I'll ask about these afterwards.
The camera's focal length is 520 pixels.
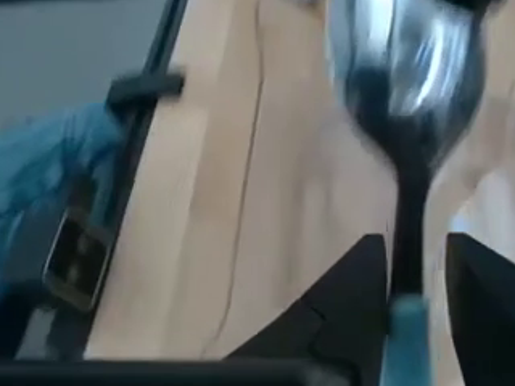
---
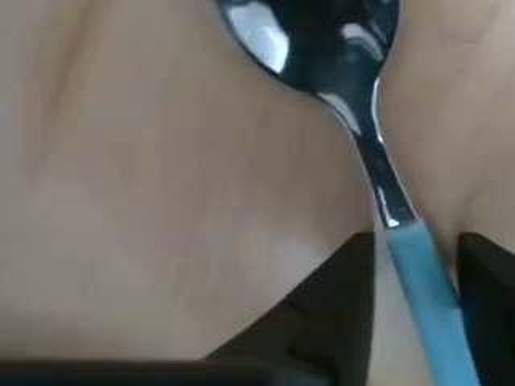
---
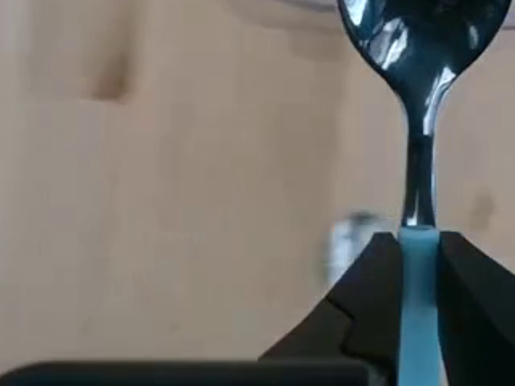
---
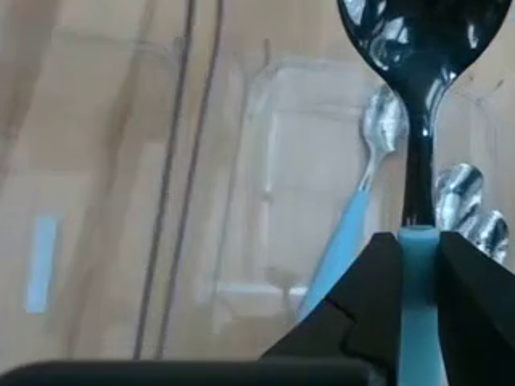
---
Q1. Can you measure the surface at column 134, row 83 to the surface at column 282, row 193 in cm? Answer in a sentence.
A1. The surface at column 134, row 83 and the surface at column 282, row 193 sit about 9.7 cm from each other.

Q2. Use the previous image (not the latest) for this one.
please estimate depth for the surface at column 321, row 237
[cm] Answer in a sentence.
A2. The distance from the camera to the surface at column 321, row 237 comes out to 24.0 cm.

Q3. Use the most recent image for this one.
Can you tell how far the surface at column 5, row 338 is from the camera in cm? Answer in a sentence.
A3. The z-distance from the camera to the surface at column 5, row 338 is 25.5 cm.

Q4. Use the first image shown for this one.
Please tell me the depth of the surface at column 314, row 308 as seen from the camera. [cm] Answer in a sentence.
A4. Relative to the camera, the surface at column 314, row 308 sits at a depth of 7.2 cm.

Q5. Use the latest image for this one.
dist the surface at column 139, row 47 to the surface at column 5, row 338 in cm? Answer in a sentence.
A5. The actual distance between the surface at column 139, row 47 and the surface at column 5, row 338 is close to 15.3 cm.

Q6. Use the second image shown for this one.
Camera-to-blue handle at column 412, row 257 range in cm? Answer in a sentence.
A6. Relative to the camera, the blue handle at column 412, row 257 sits at a depth of 9.9 cm.

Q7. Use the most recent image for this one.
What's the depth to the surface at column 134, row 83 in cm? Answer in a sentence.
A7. The photo places the surface at column 134, row 83 at a depth of 28.8 cm.

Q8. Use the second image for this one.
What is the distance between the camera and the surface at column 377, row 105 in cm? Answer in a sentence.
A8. By my estimate, the surface at column 377, row 105 is 9.1 cm from the camera.

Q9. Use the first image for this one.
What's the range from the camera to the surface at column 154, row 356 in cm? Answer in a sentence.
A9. The range from the camera to the surface at column 154, row 356 is 30.6 cm.

